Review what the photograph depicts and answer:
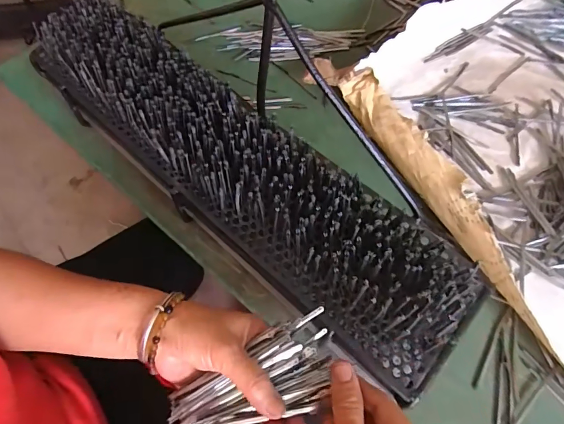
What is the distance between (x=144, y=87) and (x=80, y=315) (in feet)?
0.840

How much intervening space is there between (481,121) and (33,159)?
1.266 meters

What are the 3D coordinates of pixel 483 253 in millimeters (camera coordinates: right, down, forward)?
(221, 44, 457)

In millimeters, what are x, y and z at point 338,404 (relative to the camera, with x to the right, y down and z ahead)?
(37, 133, 286)

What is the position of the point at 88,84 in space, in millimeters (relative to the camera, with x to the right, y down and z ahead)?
(-238, -156, 464)

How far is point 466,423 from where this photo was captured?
0.426 meters

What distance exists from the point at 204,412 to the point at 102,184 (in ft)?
3.370

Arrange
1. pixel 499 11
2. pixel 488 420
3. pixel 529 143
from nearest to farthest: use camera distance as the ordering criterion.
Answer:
pixel 488 420
pixel 529 143
pixel 499 11

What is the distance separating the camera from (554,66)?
2.102ft

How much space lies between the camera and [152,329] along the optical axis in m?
0.303

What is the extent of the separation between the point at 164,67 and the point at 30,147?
3.537 ft

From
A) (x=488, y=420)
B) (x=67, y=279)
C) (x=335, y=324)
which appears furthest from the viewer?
(x=488, y=420)

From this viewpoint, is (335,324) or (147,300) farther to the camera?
(335,324)

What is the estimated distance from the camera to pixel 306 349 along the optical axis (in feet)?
1.043

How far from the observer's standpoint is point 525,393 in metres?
0.436

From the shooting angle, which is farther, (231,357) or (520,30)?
(520,30)

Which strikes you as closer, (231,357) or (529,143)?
(231,357)

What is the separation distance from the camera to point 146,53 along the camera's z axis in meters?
0.456

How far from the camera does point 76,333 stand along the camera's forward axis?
311mm

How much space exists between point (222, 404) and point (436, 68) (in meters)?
0.571

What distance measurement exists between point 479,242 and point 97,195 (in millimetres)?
1063

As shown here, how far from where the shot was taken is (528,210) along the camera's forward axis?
52.4 cm

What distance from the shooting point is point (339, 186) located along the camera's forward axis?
39.1 cm
